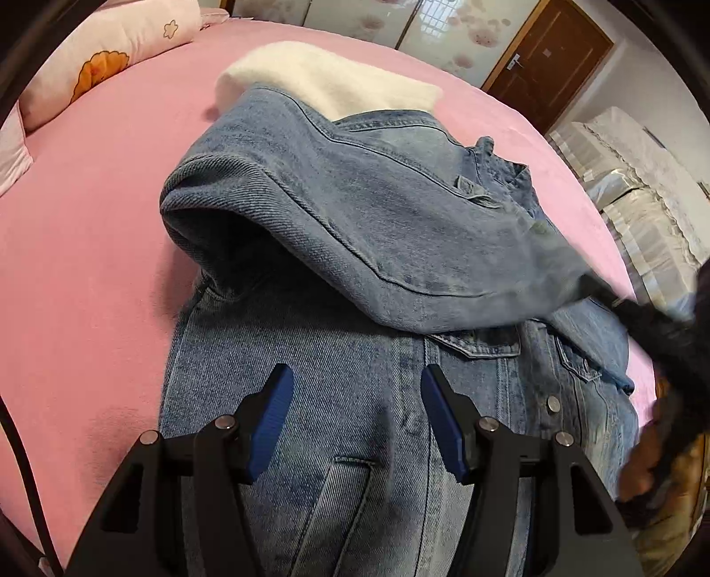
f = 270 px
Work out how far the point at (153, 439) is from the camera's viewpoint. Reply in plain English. Estimated at 2.4 in.
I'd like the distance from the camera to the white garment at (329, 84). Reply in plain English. The camera is 9.6 in from the white garment at (329, 84).
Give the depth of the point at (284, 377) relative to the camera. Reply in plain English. Around 4.1 in.
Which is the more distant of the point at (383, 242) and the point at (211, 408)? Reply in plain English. I think the point at (383, 242).
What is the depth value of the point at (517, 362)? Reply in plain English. It's roughly 7.9 in from the lens.
